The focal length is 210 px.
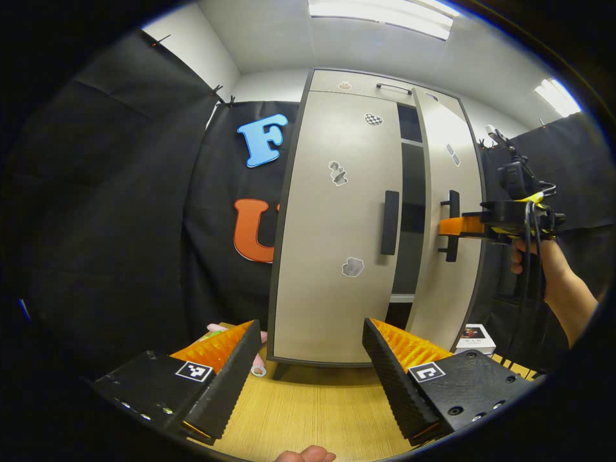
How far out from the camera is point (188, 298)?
0.807m

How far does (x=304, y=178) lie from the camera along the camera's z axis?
0.406 meters

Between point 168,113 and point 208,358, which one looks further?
point 168,113

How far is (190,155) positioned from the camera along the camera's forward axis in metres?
0.720

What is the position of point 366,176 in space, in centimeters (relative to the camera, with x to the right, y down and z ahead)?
(12.2, -12.9, 40.2)

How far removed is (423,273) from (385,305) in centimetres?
16.0

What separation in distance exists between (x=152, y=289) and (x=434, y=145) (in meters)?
0.950

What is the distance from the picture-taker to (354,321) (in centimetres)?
39.7

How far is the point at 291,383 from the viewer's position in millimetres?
398

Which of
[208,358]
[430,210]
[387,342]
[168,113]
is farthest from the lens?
[168,113]

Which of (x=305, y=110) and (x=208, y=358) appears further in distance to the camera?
(x=305, y=110)

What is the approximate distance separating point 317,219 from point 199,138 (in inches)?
29.99

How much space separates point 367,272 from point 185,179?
0.794 meters

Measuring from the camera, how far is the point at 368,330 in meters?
0.130

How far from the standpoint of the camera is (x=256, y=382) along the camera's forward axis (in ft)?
1.257

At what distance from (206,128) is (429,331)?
1217mm

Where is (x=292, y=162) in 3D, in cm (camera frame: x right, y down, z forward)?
(-3.3, -16.2, 40.7)

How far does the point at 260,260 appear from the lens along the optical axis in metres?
0.838

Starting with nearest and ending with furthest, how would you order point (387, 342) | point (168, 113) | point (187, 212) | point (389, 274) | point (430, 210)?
1. point (387, 342)
2. point (430, 210)
3. point (389, 274)
4. point (168, 113)
5. point (187, 212)

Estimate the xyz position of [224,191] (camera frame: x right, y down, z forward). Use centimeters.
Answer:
(-36.7, -19.7, 83.7)

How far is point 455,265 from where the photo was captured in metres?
0.312

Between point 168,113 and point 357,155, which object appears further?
point 168,113

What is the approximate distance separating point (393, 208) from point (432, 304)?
215mm
